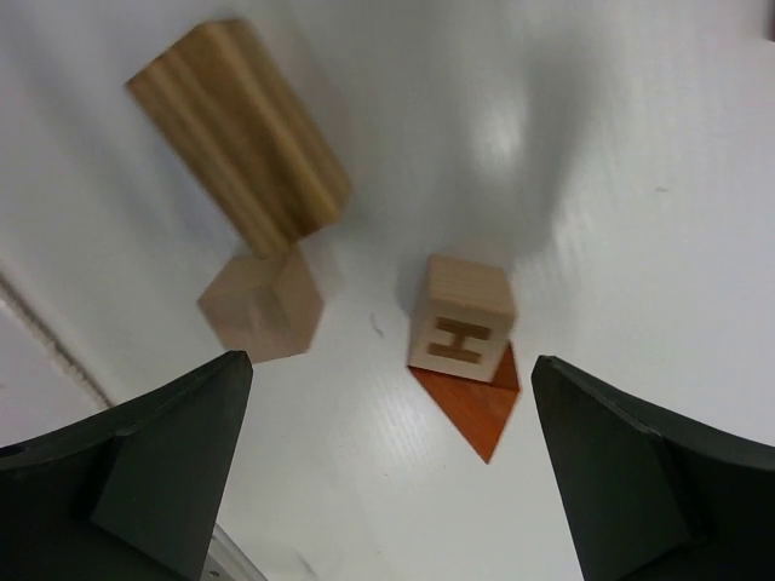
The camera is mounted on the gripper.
Operator: An arrow in the image starts at the H-marked cube at (464, 320) and ends at the tan cube at (262, 305). Ignoring vertical movement, which way does it point, right or left?
Robot: Left
Operator: Seen from the reverse side of a transparent slide of this photo, which side of the tan cube at (262, 305) is the H-marked cube at (464, 320) on: right or left?
Robot: Left
Operator: If the photo were rotated 90 degrees clockwise, which would be further right: the tan cube at (262, 305) or the reddish-brown wooden block at (477, 406)?
Robot: The tan cube
